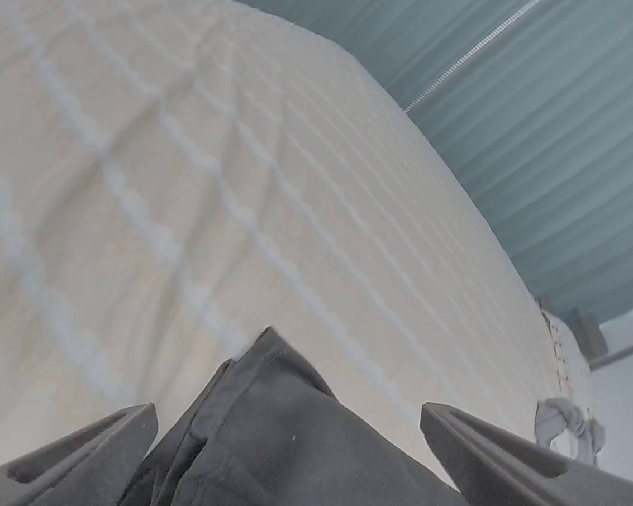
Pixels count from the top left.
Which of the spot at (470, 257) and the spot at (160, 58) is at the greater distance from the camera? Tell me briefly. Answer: The spot at (470, 257), I'd say.
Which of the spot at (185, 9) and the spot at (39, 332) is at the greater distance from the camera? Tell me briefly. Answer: The spot at (185, 9), I'd say.
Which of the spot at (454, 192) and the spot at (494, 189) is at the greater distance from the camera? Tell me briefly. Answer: The spot at (494, 189), I'd say.
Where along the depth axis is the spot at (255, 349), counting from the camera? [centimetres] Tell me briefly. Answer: About 17.2cm.
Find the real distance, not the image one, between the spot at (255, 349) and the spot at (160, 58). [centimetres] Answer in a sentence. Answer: I get 31.1cm.
